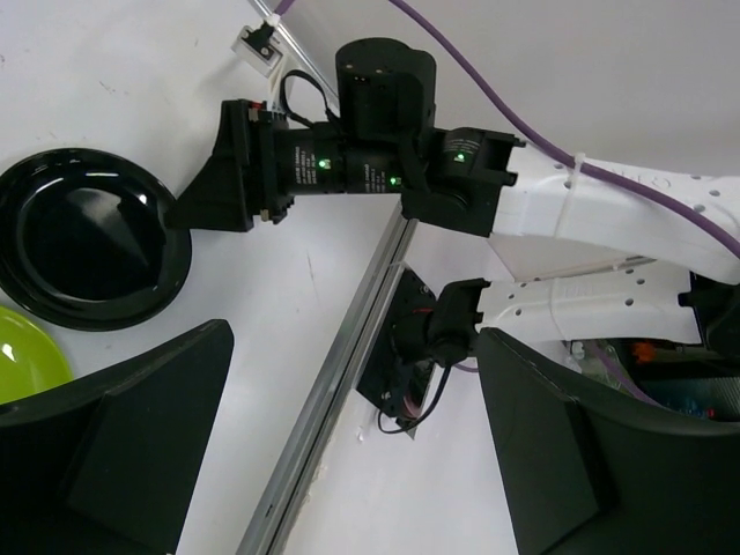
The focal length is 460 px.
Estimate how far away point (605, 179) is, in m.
0.318
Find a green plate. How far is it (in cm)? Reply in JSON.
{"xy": [35, 367], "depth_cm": 31.9}
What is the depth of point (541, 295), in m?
0.448
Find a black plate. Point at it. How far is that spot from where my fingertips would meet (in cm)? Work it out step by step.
Where the fingertips would meet: pixel (351, 332), depth ≈ 14.9 cm
Black plate: pixel (90, 259), depth ≈ 36.3 cm
Forward = object depth - fingertip depth = 36.3 - 14.9 = 21.4 cm
Right of the fingertips ≈ -21.9 cm
Down from the fingertips ≈ -3.4 cm
Total distance = √(forward² + right² + down²) = √(21.4² + (-21.9)² + (-3.4)²) = 30.8 cm
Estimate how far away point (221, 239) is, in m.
0.455
